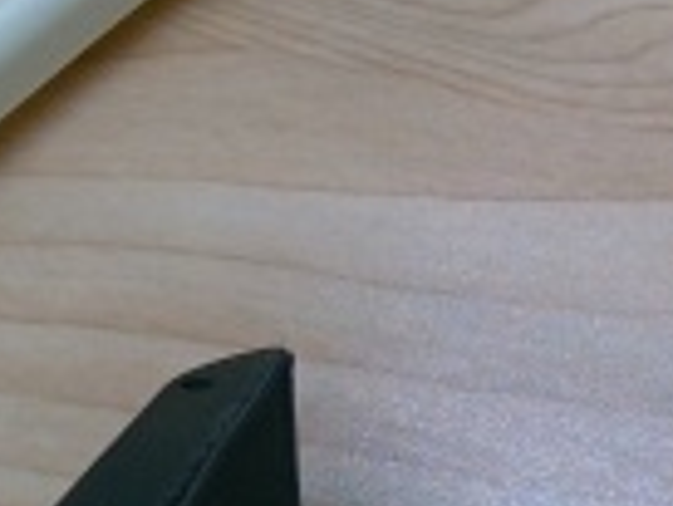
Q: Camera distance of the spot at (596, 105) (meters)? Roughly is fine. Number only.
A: 0.14
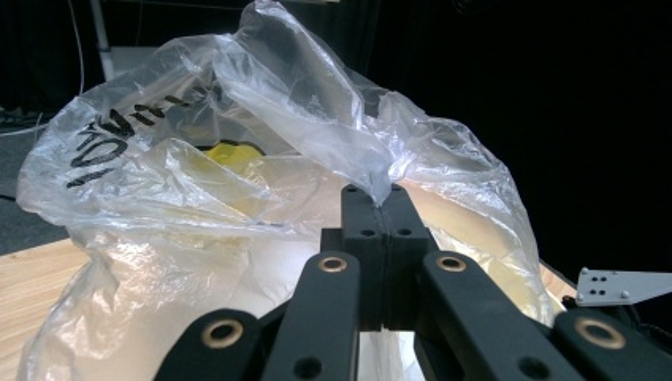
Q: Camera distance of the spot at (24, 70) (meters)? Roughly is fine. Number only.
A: 1.53
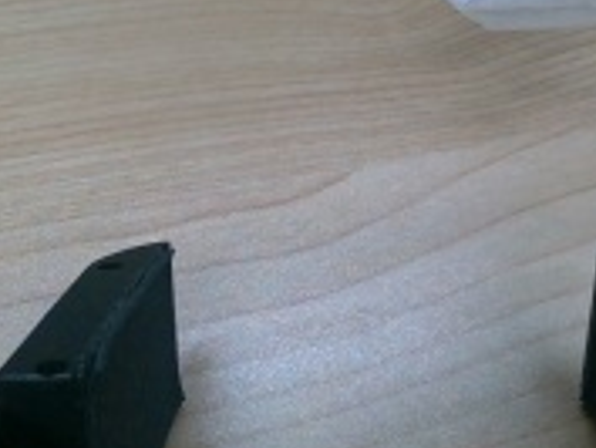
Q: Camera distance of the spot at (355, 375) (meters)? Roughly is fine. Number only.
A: 0.11
